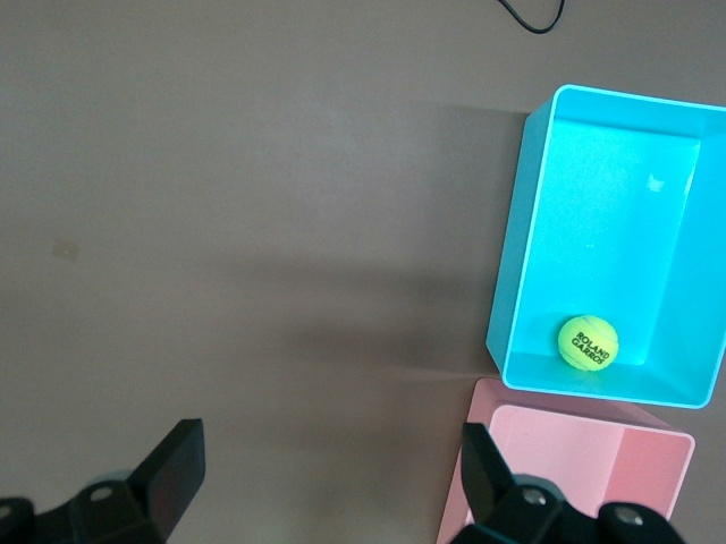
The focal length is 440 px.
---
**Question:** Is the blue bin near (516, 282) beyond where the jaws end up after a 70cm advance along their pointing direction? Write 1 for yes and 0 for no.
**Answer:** 0

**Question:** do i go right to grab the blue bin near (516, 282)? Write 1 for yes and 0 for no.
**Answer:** 1

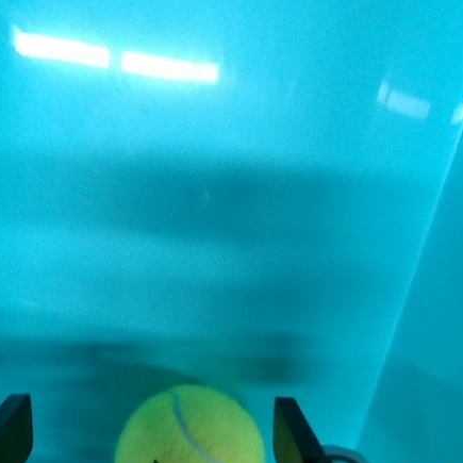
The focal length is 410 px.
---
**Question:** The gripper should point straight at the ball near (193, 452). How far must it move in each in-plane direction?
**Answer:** 1.5cm right; 2.3cm down

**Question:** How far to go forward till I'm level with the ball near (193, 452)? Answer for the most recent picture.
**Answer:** ~0.6cm

